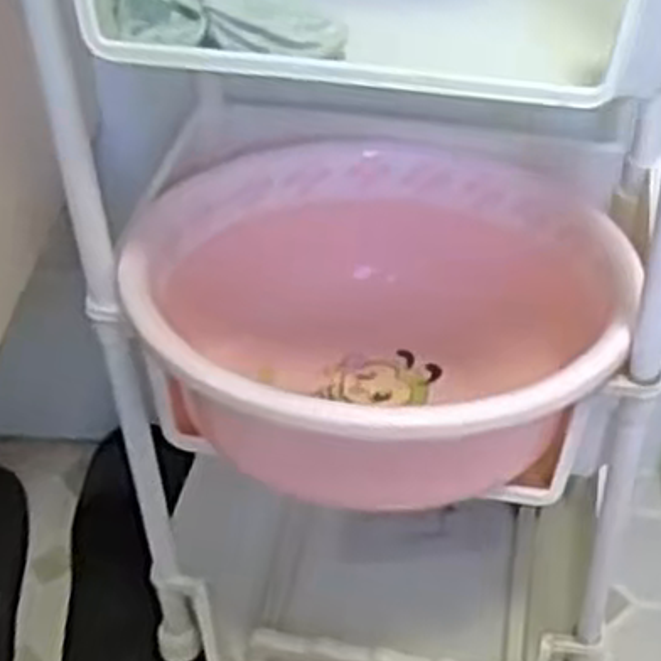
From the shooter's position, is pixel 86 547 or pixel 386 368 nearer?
pixel 386 368

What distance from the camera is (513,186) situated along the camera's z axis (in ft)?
2.684

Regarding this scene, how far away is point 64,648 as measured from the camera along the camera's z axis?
103.2cm

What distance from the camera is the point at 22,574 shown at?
108.2 cm

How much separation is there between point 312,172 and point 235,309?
11.0 centimetres

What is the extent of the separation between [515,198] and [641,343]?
201 millimetres

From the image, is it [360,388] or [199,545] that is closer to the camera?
[360,388]

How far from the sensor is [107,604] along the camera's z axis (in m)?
1.038

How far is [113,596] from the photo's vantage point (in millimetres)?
1038

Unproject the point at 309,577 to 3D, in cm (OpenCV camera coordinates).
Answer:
(-1.7, 20.9, 103.3)

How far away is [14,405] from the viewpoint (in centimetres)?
118.3

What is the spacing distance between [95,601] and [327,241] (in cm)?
41.6

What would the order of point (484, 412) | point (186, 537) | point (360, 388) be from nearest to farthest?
1. point (484, 412)
2. point (360, 388)
3. point (186, 537)

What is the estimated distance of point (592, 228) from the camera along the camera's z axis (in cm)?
74.4

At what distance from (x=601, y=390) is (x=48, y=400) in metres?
0.686

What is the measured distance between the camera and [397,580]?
1051mm

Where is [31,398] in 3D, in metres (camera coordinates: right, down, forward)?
(-0.287, 0.065, 1.187)

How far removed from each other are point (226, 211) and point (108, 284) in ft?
0.410

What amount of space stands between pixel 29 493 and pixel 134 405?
0.411 metres

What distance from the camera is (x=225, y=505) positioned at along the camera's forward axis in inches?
39.65

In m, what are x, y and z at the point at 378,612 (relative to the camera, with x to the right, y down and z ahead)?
(0.042, 0.243, 1.046)

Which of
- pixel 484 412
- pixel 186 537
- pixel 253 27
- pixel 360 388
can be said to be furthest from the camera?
pixel 186 537

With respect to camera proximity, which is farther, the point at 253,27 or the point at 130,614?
the point at 130,614
